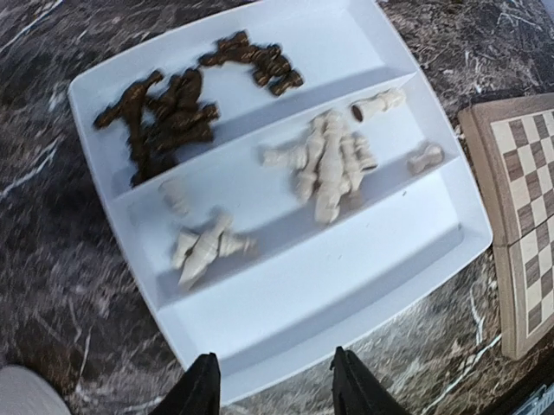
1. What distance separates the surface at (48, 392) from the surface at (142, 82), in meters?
0.287 m
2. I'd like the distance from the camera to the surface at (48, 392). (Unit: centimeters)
18.1 cm
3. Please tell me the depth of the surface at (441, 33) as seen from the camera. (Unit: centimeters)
26.1 cm
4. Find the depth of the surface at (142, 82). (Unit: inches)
8.1 in
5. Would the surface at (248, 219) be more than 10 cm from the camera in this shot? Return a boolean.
True
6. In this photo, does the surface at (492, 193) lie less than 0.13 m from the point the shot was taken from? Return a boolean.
False
